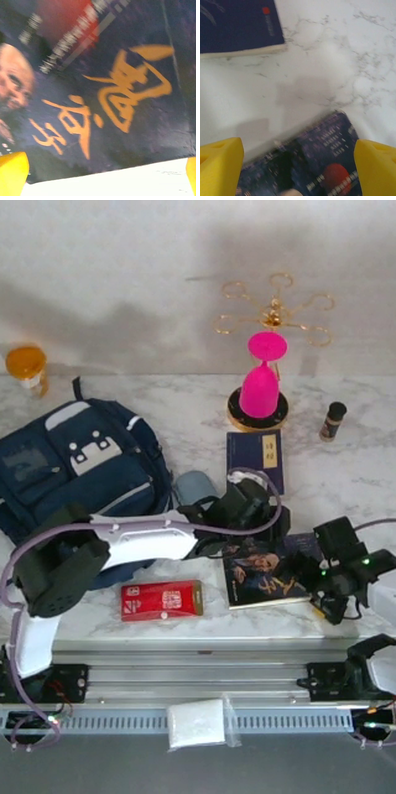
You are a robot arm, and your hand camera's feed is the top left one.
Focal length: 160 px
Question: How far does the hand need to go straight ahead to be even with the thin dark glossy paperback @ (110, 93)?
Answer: 0.7 cm forward.

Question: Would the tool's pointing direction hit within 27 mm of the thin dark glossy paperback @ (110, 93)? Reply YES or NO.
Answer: NO.

